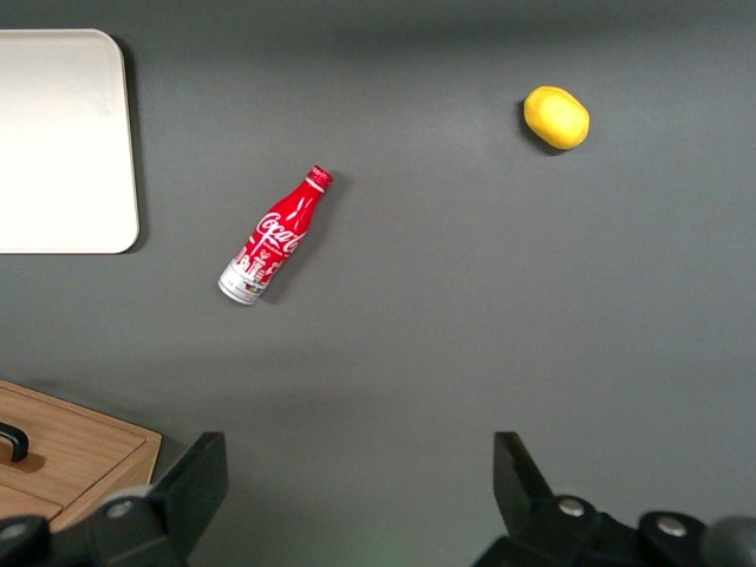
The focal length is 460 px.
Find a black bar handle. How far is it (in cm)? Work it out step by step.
Pixel: (8, 431)
Edges: (9, 426), (23, 457)
Size in pixels = √((23 − 9)² + (457 − 426)²) = 34 px
True size ≈ 3.9 cm
Depth = focal length × true size ÷ size in pixels = 460 × 3.9 ÷ 34 = 52.8 cm
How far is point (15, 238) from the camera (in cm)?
59.4
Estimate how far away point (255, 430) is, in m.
0.632
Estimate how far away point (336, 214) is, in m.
0.579
